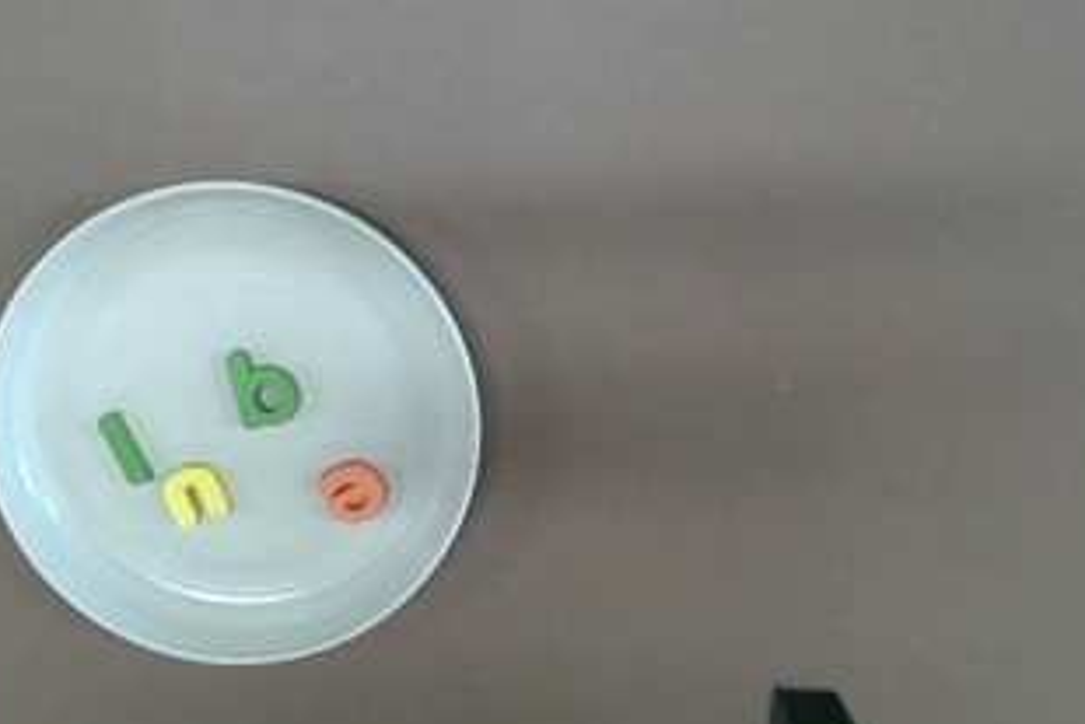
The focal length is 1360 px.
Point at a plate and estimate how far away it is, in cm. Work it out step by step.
Location: (232, 382)
Endpoints: (231, 183), (231, 662)
Apparent span = 662 - 183 = 479 px
True span ≈ 19.7 cm
Distance = focal length × true span / apparent span = 1360 × 19.7 / 479 = 55.9 cm
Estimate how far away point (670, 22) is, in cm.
52.9
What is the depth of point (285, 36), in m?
0.536
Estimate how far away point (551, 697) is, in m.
0.574
